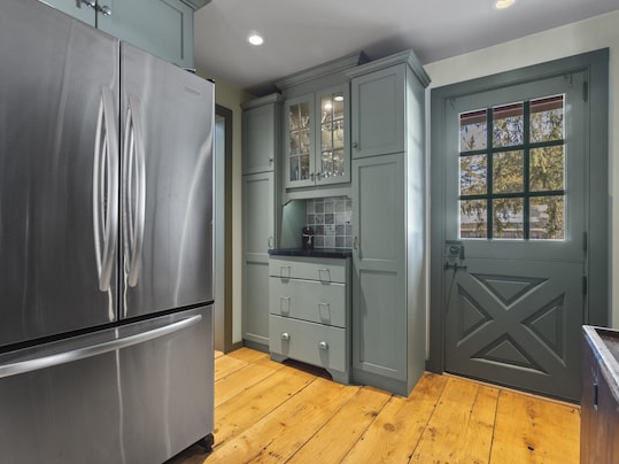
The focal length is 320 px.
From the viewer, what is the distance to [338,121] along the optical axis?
101 inches

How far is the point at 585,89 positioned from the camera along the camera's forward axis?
81.9 inches

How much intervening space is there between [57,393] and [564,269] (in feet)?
9.12

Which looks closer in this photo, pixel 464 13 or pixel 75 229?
pixel 75 229

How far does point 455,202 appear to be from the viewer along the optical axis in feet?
8.21

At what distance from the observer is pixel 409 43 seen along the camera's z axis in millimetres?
2299

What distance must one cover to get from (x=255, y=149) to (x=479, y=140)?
1881mm

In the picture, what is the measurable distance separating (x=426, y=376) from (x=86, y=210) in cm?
251

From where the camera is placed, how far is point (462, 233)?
8.18 ft

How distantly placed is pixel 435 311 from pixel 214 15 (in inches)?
103

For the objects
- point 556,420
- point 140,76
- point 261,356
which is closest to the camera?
point 140,76

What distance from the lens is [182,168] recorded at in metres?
1.49

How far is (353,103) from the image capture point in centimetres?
241

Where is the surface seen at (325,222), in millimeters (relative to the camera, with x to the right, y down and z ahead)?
(152, -96, 3098)

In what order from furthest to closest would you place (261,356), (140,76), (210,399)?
(261,356) → (210,399) → (140,76)

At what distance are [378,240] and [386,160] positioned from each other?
1.87 feet

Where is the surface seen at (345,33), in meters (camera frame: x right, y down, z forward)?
(0.24, -1.35, 2.17)

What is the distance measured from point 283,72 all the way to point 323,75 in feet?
1.24

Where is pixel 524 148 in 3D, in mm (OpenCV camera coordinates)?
(1507, -587, 2278)

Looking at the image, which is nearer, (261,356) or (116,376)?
(116,376)

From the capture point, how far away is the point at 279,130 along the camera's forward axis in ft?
9.50

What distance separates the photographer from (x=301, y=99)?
2748mm

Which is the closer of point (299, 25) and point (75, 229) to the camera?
point (75, 229)
